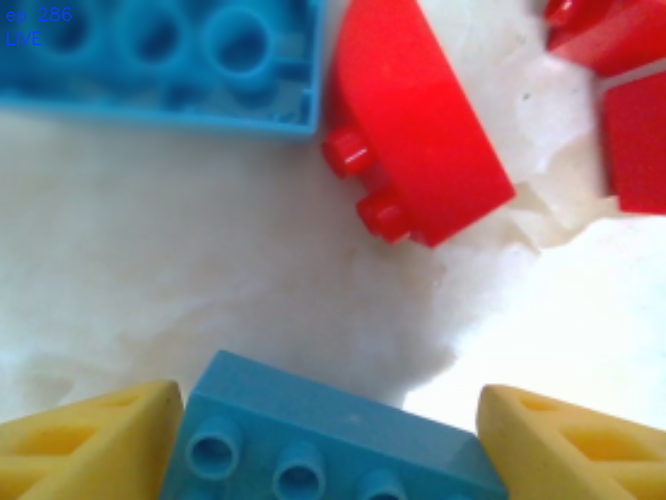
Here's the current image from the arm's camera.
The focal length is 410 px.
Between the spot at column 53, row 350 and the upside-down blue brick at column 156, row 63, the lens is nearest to the upside-down blue brick at column 156, row 63.
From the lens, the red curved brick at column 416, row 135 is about 7.3 cm away.
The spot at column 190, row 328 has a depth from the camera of 10.6 cm.
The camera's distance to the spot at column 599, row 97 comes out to 10.6 cm.
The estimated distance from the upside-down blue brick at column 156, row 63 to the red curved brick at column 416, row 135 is 5.5 cm.
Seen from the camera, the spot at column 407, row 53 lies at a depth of 7.1 cm.
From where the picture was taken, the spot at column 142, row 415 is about 7.6 cm away.
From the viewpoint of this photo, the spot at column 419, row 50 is 7.1 cm away.
